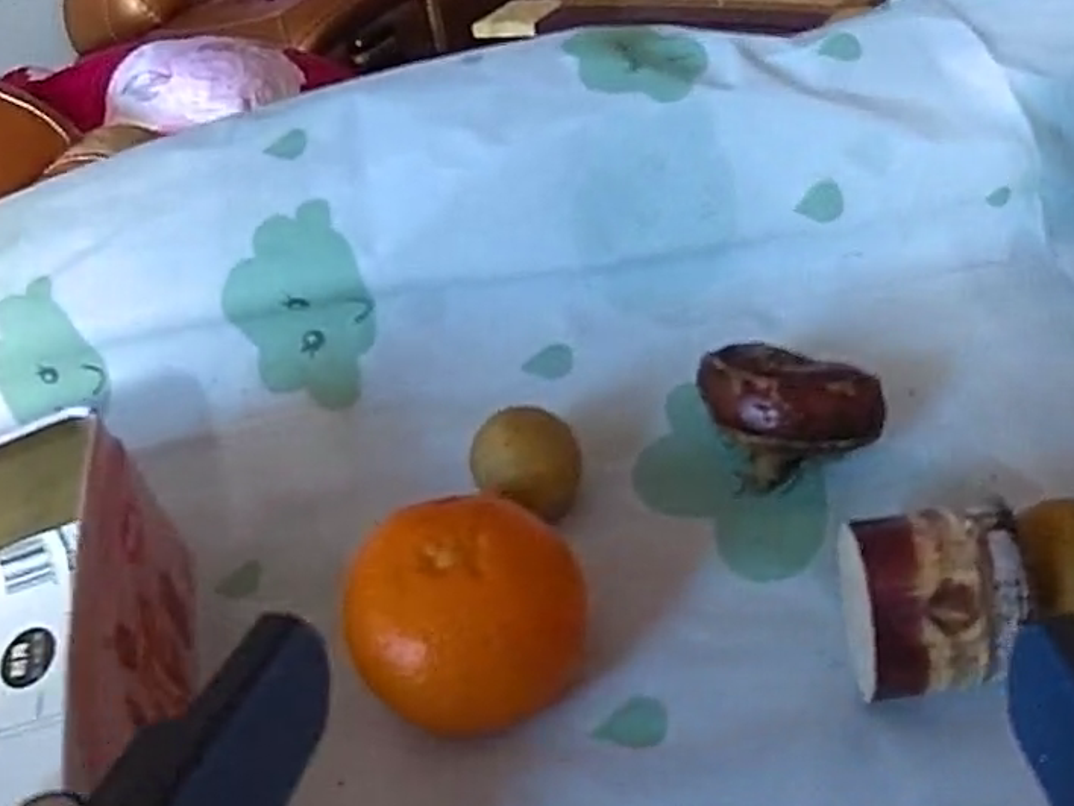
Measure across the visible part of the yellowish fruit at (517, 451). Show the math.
Real span ≈ 2.6 cm
Opposite edges: (477, 433), (580, 481)
Span in pixels = √((580 - 477)² + (481 - 433)²) = 114 px
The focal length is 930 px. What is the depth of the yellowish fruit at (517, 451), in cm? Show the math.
Distance = focal length × real span / span in pixels = 930 × 2.6 / 114 = 21.2 cm
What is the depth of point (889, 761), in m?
0.155
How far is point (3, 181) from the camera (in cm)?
88.7
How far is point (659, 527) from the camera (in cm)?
20.7
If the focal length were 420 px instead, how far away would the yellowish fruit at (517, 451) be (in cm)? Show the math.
Distance = focal length × real span / span in pixels = 420 × 2.6 / 114 = 9.6 cm
